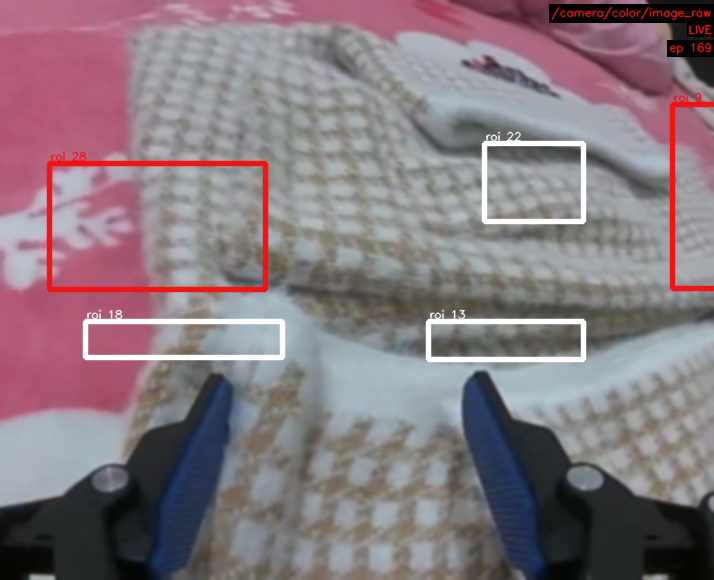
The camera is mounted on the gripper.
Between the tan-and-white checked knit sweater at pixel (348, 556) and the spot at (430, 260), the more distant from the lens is the spot at (430, 260).
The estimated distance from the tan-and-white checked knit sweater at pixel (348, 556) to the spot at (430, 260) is 0.095 m.
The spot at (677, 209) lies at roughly 0.297 m from the camera.
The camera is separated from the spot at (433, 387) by 0.151 m.
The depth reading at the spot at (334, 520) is 0.117 m.
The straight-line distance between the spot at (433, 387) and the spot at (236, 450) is 0.065 m.
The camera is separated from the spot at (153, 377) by 0.118 m.
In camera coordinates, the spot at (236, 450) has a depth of 0.114 m.
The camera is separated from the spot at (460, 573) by 0.116 m.
